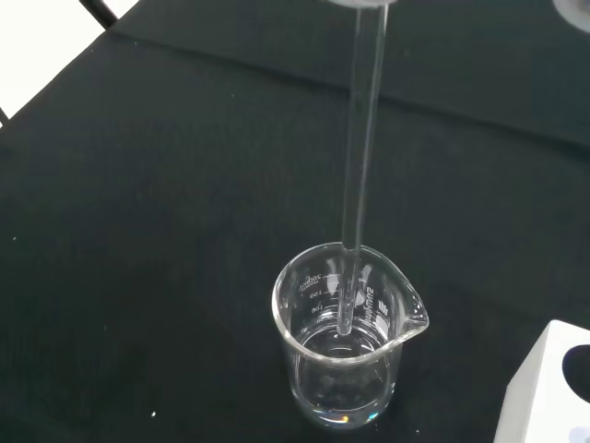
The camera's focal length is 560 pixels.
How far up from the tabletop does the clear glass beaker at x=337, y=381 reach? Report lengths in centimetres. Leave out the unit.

9.6

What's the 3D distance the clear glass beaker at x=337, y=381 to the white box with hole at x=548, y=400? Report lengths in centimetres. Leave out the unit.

9.4

